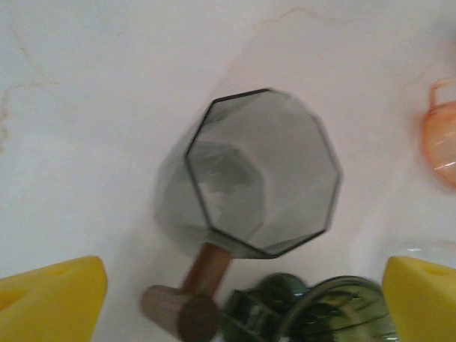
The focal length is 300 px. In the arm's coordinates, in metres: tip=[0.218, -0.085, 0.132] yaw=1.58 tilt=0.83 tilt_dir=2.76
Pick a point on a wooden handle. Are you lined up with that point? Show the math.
Wooden handle: pixel (204, 278)
Where the gripper would land if lowered vertically: (207, 266)
Error right in the picture ≈ -0.002 m
Error up in the picture ≈ -0.005 m
Picture right, in the arm's axes = (cos(yaw), sin(yaw)) = (cos(1.58), sin(1.58)) = (-0.009, 1.000)
Picture up, in the arm's axes = (-sin(yaw), cos(yaw)) = (-1.000, -0.009)
Move = error right * picture right + error up * picture up = -0.002 * (-0.009, 1.000) + (-0.005) * (-1.000, -0.009) = (0.005, -0.002) m
New position = tip + move = (0.218, -0.085) + (0.005, -0.002) = (0.223, -0.087) m
Distance to move = sqrt(0.005^2 + (-0.002)^2) = 0.005 m
Lined up (within 0.02 m)? 0.005 < 0.02, so yes
